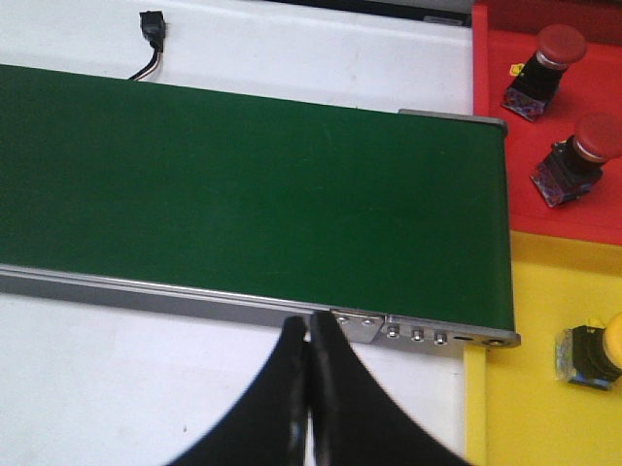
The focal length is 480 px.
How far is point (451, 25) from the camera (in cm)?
48.2
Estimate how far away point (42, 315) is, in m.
0.345
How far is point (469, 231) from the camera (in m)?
0.308
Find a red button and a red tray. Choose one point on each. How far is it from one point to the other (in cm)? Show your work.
Red button: at (562, 44), depth ≈ 36.6 cm
Red tray: at (506, 26), depth ≈ 47.0 cm
Gap in the image plane ≈ 5.5 cm
Depth gap = 47.0 - 36.6 = 10.4 cm
Total distance = √(gap in the image plane² + depth gap²) = √(5.5² + 10.4²) = 11.8 cm
